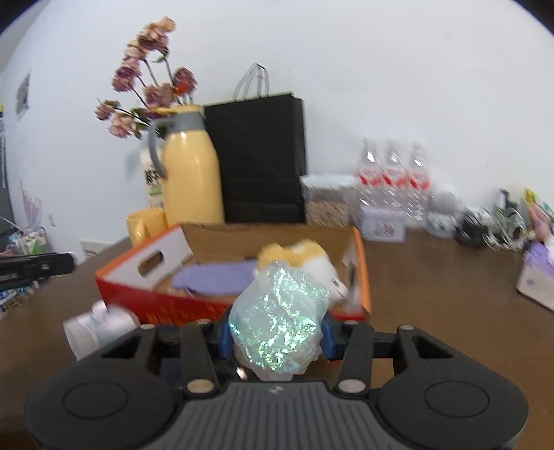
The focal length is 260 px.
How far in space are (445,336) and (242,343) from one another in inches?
10.71

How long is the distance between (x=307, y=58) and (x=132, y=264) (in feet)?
2.10

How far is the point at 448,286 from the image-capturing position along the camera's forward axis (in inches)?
13.89

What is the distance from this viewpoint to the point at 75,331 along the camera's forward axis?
206 millimetres

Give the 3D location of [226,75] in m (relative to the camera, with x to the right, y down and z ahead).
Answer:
(-0.148, -0.512, 0.618)

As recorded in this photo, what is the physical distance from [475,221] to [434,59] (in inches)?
17.26

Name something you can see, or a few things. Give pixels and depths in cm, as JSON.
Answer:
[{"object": "white plastic bottle", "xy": [97, 327], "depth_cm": 21.5}, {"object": "purple cloth", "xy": [215, 275], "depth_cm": 40.5}, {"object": "crumpled iridescent plastic bag", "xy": [279, 320], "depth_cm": 11.2}, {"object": "brown table", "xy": [433, 294], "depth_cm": 33.7}]

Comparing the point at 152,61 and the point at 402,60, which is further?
the point at 152,61

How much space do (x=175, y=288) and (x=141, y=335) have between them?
304 millimetres

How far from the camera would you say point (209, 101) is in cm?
66.6

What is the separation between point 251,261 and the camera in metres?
0.45

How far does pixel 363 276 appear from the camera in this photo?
0.853 feet

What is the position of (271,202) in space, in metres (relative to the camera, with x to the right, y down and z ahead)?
(-0.014, -0.115, 0.612)

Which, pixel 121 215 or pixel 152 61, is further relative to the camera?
pixel 121 215

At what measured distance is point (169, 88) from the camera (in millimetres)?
494

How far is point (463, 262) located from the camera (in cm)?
42.4

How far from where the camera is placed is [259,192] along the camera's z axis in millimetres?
614

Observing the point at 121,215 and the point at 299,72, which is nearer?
the point at 299,72
